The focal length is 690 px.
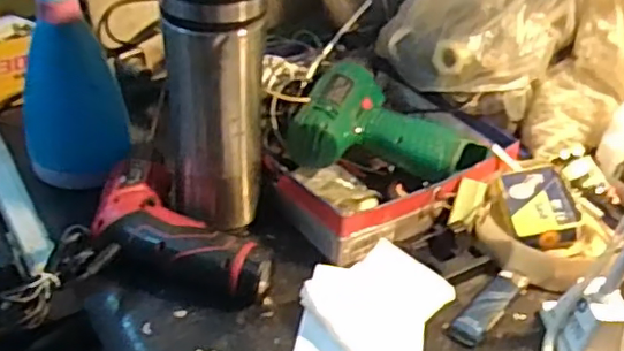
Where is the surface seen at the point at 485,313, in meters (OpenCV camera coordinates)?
(0.123, 0.098, 0.475)

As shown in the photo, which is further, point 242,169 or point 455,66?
point 455,66

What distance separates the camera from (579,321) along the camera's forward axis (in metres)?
0.45

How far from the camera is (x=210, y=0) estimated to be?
47.0 centimetres

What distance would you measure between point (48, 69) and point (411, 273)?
1.058 ft

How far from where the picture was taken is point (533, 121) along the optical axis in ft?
2.00

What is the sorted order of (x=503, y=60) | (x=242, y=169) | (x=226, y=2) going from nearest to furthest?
(x=226, y=2) → (x=242, y=169) → (x=503, y=60)

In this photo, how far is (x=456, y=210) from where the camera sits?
548 millimetres

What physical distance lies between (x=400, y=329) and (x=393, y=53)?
0.932 feet

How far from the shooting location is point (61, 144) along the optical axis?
0.57 meters

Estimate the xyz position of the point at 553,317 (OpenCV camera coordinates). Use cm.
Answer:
(17.1, 10.0, 47.1)

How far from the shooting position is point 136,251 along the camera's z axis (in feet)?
1.66

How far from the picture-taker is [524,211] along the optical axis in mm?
525

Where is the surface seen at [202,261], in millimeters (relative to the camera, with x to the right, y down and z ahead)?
(-77, 62, 489)

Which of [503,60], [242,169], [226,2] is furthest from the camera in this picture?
[503,60]

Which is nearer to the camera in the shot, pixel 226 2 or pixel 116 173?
pixel 226 2

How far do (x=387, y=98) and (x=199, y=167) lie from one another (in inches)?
9.68

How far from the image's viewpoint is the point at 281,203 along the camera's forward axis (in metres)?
0.56

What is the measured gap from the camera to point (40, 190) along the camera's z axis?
0.59 metres

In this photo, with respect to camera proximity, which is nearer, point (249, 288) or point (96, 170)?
point (249, 288)

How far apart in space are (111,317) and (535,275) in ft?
1.03

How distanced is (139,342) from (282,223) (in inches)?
6.05

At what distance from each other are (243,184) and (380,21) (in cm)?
27.2
